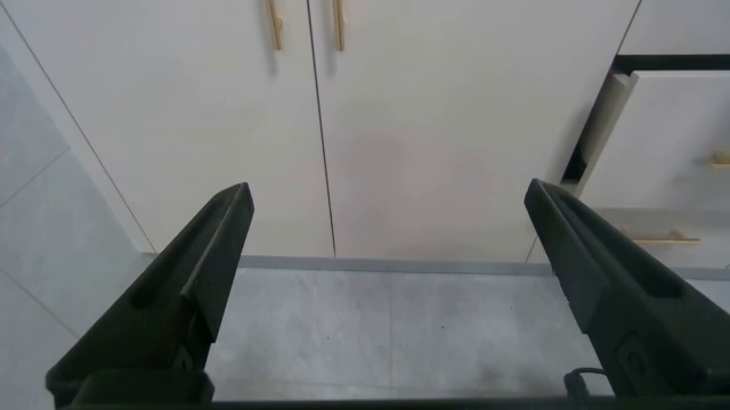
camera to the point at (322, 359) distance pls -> Estimated at 76.1 cm.
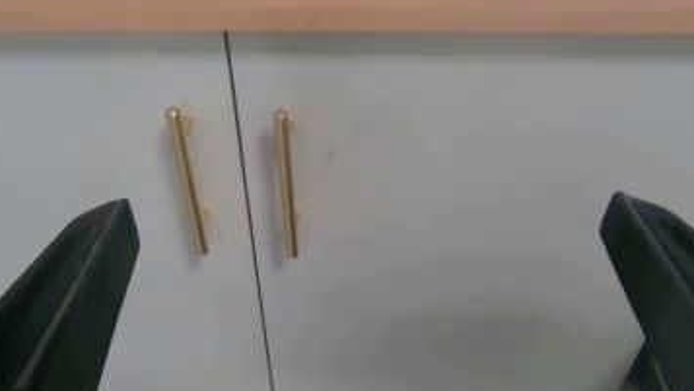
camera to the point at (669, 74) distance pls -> Estimated at 46.8 cm.
